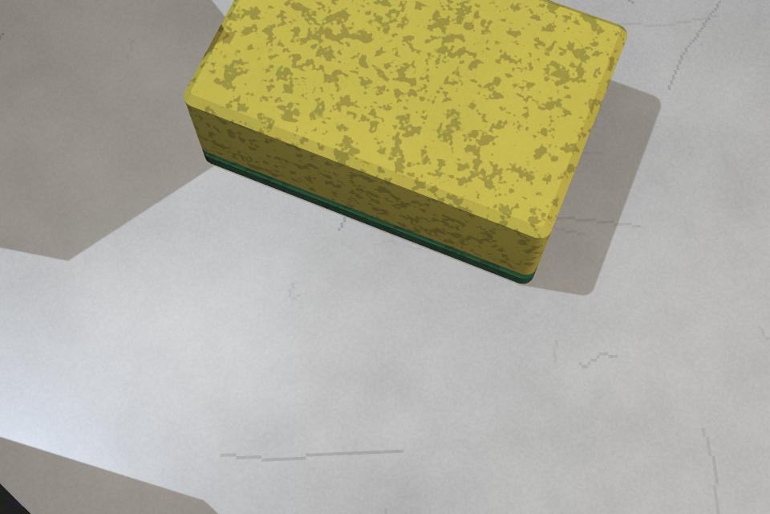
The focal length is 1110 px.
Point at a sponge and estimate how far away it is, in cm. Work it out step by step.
Location: (411, 113)
Edges: (223, 19), (579, 158)
Apparent size = √((579 − 223)² + (158 − 19)²) = 382 px
Actual size ≈ 9.1 cm
Depth = focal length × actual size ÷ apparent size = 1110 × 9.1 ÷ 382 = 26.4 cm
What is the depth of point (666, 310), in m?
0.28
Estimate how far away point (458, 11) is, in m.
0.27
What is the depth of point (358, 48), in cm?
26.3
